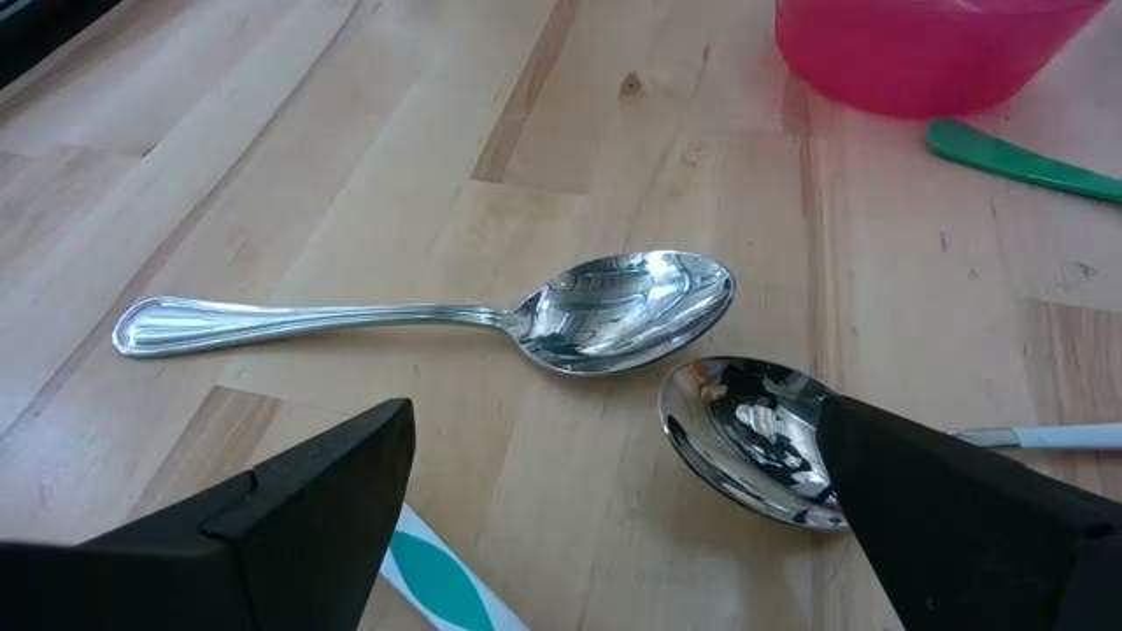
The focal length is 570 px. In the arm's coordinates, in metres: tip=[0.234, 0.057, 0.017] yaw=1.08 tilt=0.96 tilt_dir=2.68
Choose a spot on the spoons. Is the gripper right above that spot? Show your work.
Spoons: at (440, 316)
Spot straight below the gripper: (613, 487)
Error right in the image ≈ -0.048 m
Error up in the image ≈ 0.050 m
Image right, in the arm's axes = (cos(yaw), sin(yaw)) = (cos(1.08), sin(1.08)) = (0.471, 0.882)
Image up, in the arm's axes = (-sin(yaw), cos(yaw)) = (-0.882, 0.471)
Move = error right × image right + error up × image up = -0.048 × (0.471, 0.882) + 0.050 × (-0.882, 0.471) = (-0.067, -0.019) m
Target = tip + move = (0.234, 0.057) + (-0.067, -0.019) = (0.167, 0.038) m
Length of the move = √((-0.067)² + (-0.019)²) = 0.070 m
Lined up (within 0.02 m)? 0.070 ≥ 0.02, so no
